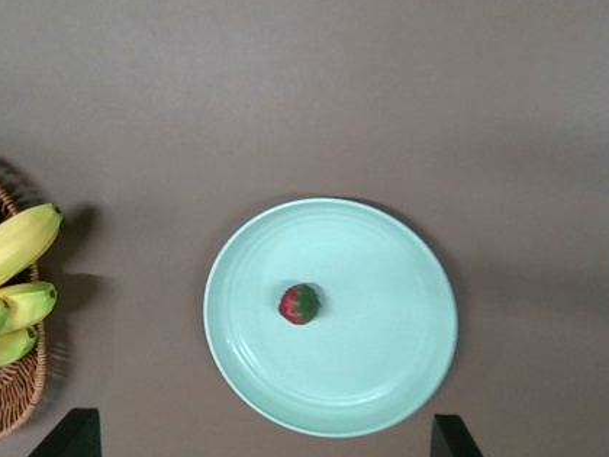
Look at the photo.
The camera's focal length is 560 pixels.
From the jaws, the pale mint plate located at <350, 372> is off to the right as seen in the photo.
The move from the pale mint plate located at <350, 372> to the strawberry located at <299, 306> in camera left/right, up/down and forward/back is 4.2cm left, 5.9cm up and 3.4cm back.
